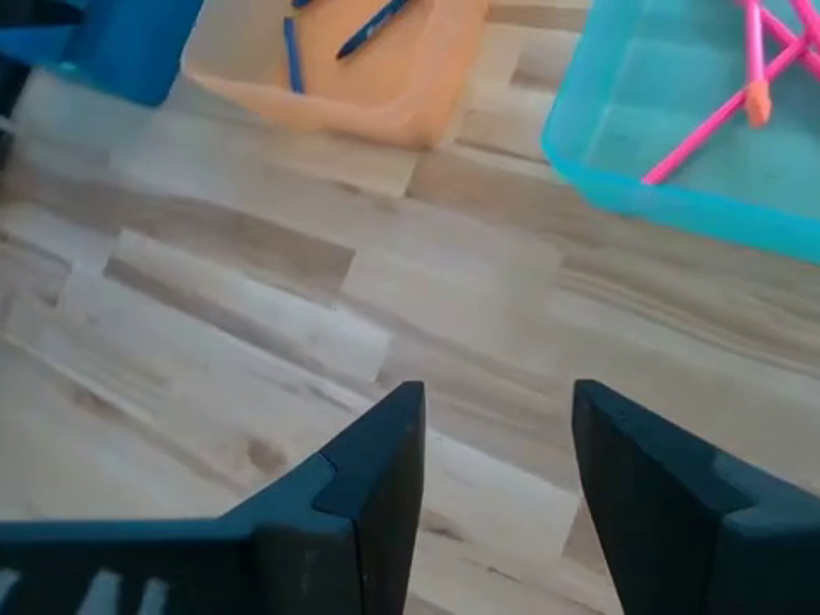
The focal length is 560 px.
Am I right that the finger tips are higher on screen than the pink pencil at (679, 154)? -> no
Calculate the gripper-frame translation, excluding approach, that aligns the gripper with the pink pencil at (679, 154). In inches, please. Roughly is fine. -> right: 5, then up: 1
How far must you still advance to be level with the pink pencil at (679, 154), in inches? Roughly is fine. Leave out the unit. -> 9
